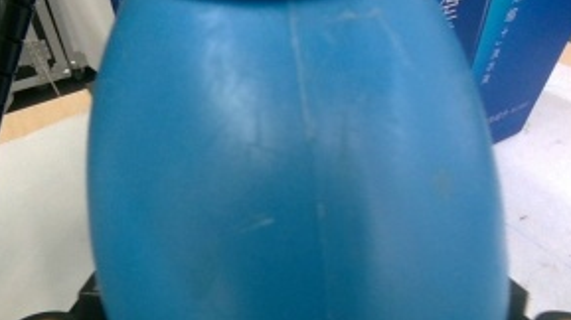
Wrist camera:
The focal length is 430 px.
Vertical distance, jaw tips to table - 10.3 centimeters
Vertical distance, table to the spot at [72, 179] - 0.0 centimeters
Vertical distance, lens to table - 18.8 centimeters
